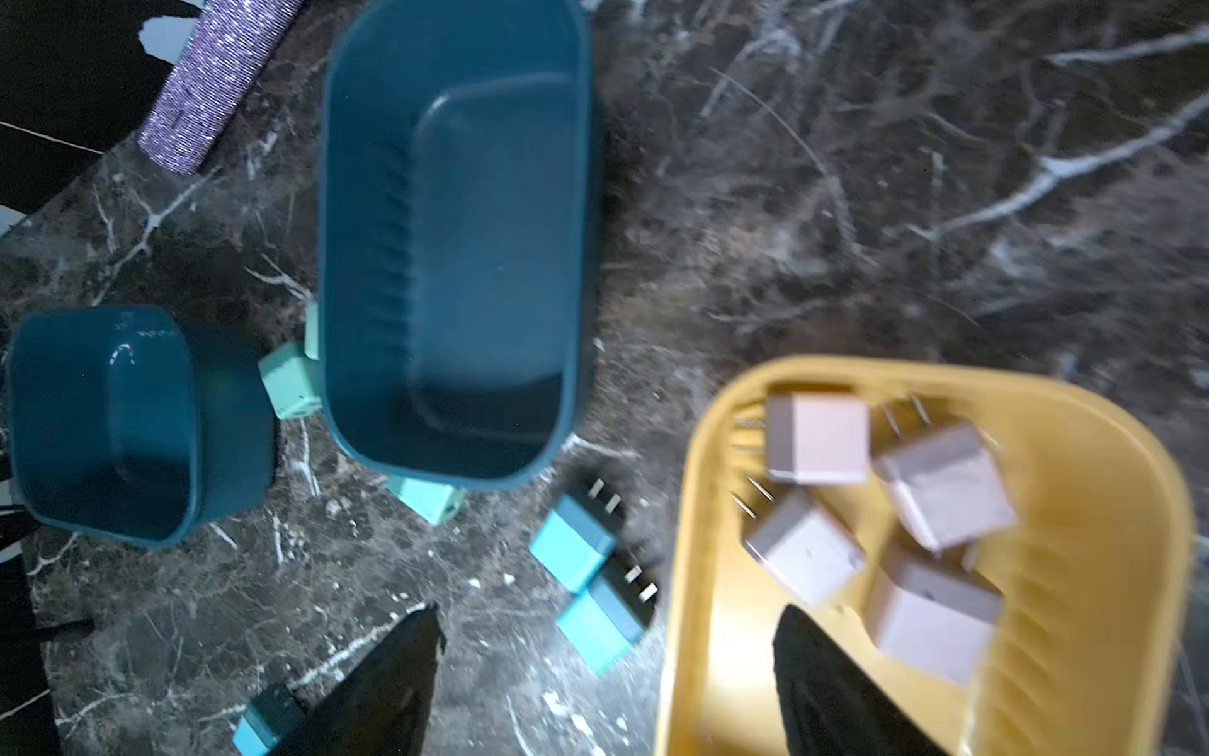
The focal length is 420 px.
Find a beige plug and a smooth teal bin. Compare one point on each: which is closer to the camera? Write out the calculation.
Beige plug: at (934, 610), depth ≈ 19.1 cm
Smooth teal bin: at (140, 411), depth ≈ 40.4 cm
Depths: 19.1 < 40.4
Answer: beige plug
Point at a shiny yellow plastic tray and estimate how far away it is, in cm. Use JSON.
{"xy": [1089, 571], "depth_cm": 17.4}
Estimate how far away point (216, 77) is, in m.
0.342
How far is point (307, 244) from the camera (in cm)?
34.1
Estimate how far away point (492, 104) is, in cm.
28.6
